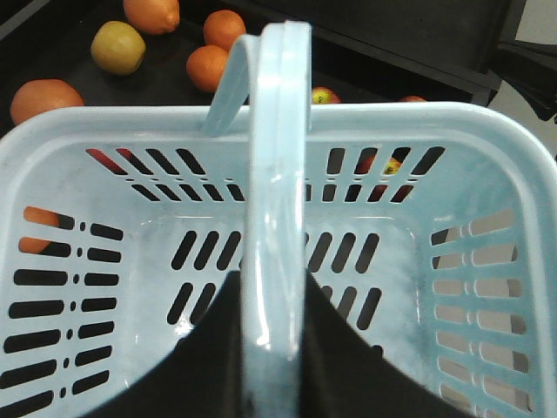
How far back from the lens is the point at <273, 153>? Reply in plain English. I'd say 0.103 m.
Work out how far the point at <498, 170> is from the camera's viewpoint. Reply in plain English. About 0.212 m.
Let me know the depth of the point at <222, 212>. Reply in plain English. Roughly 0.343 m from the viewpoint.
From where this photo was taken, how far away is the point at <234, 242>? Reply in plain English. Approximately 0.341 m.
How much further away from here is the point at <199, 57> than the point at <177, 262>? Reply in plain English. About 0.330 m.
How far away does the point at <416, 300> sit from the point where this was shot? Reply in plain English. I'd estimate 0.319 m.
